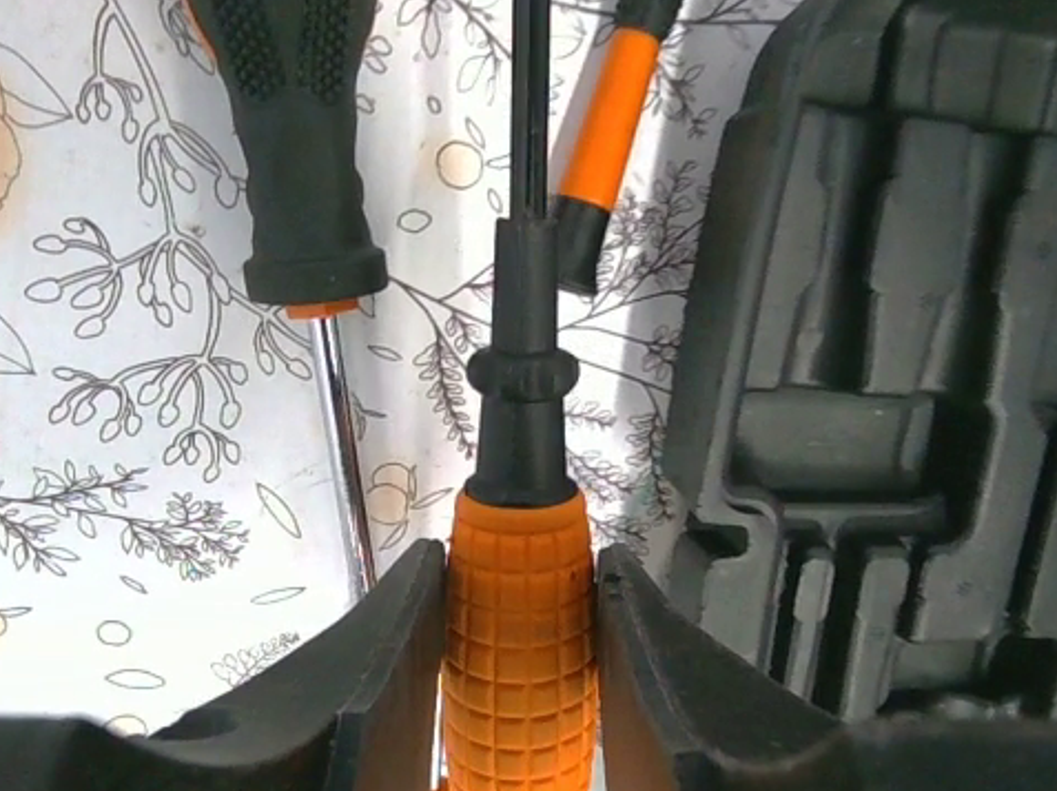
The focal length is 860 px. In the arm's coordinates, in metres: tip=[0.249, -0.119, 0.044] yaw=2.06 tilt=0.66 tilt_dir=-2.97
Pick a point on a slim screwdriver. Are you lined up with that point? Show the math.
Slim screwdriver: pixel (519, 654)
Where the gripper would land, going straight down: (517, 561)
Gap right in the picture ≈ -0.004 m
Gap up in the picture ≈ -0.007 m
Picture right, in the arm's axes = (cos(yaw), sin(yaw)) = (cos(2.06), sin(2.06)) = (-0.470, 0.883)
Picture up, in the arm's axes = (-sin(yaw), cos(yaw)) = (-0.883, -0.470)
Move = gap right × picture right + gap up × picture up = -0.004 × (-0.470, 0.883) + (-0.007) × (-0.883, -0.470) = (0.008, 0.000) m
Target = tip + move = (0.249, -0.119) + (0.008, 0.000) = (0.257, -0.119) m
Distance to move = √(0.008² + 0.000²) = 0.008 m
Lined up (within 0.02 m)? 0.008 < 0.02, so yes
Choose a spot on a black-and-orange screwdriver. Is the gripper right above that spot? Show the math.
Black-and-orange screwdriver: pixel (612, 103)
Where the gripper would land, going straight down: (517, 561)
Gap right in the picture ≈ 0.023 m
Gap up in the picture ≈ 0.078 m
Picture right, in the arm's axes = (cos(yaw), sin(yaw)) = (cos(2.06), sin(2.06)) = (-0.470, 0.883)
Picture up, in the arm's axes = (-sin(yaw), cos(yaw)) = (-0.883, -0.470)
Move = gap right × picture right + gap up × picture up = 0.023 × (-0.470, 0.883) + 0.078 × (-0.883, -0.470) = (-0.080, -0.016) m
Target = tip + move = (0.249, -0.119) + (-0.080, -0.016) = (0.169, -0.135) m
Distance to move = √((-0.080)² + (-0.016)²) = 0.082 m
Lined up (within 0.02 m)? 0.082 ≥ 0.02, so no
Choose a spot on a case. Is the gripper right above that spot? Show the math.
Case: pixel (978, 355)
Where the gripper would land, going straight down: (517, 561)
Gap right in the picture ≈ 0.098 m
Gap up in the picture ≈ 0.031 m
Picture right, in the arm's axes = (cos(yaw), sin(yaw)) = (cos(2.06), sin(2.06)) = (-0.470, 0.883)
Picture up, in the arm's axes = (-sin(yaw), cos(yaw)) = (-0.883, -0.470)
Move = gap right × picture right + gap up × picture up = 0.098 × (-0.470, 0.883) + 0.031 × (-0.883, -0.470) = (-0.073, 0.072) m
Target = tip + move = (0.249, -0.119) + (-0.073, 0.072) = (0.176, -0.047) m
Distance to move = √((-0.073)² + 0.072²) = 0.103 m
Lined up (within 0.02 m)? 0.103 ≥ 0.02, so no
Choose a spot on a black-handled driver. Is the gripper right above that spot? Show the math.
Black-handled driver: pixel (293, 111)
Where the gripper would land, going straight down: (517, 561)
Gap right in the picture ≈ -0.033 m
Gap up in the picture ≈ 0.073 m
Picture right, in the arm's axes = (cos(yaw), sin(yaw)) = (cos(2.06), sin(2.06)) = (-0.470, 0.883)
Picture up, in the arm's axes = (-sin(yaw), cos(yaw)) = (-0.883, -0.470)
Move = gap right × picture right + gap up × picture up = -0.033 × (-0.470, 0.883) + 0.073 × (-0.883, -0.470) = (-0.049, -0.063) m
Target = tip + move = (0.249, -0.119) + (-0.049, -0.063) = (0.200, -0.182) m
Distance to move = √((-0.049)² + (-0.063)²) = 0.080 m
Lined up (within 0.02 m)? 0.080 ≥ 0.02, so no
